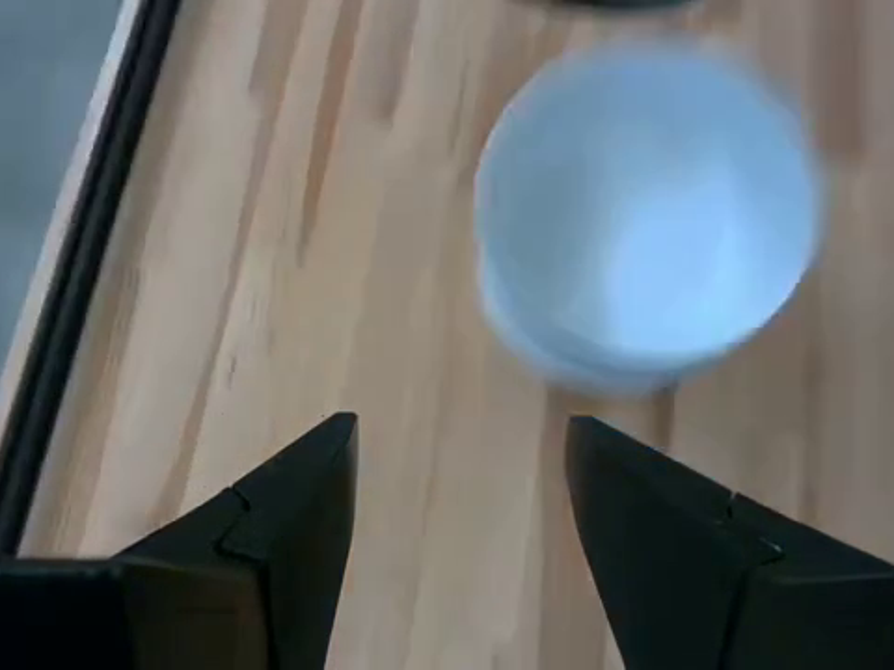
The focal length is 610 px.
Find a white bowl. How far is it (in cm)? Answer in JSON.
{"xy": [649, 213], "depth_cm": 33.1}
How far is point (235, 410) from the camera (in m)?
0.40
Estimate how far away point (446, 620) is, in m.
0.37
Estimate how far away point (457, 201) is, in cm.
44.2
